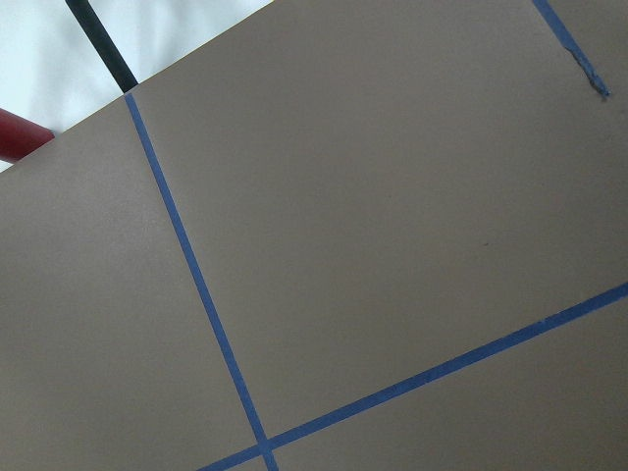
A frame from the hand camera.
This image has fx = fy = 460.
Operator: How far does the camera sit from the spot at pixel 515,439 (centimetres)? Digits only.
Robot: 36.9
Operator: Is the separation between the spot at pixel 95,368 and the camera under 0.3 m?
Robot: no
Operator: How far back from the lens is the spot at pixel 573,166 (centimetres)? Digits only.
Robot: 38.3
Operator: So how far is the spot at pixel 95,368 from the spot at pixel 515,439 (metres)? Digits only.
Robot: 0.405
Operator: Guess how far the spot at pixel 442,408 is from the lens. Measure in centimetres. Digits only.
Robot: 38.6
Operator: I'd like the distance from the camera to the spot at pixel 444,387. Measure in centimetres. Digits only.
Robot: 38.8
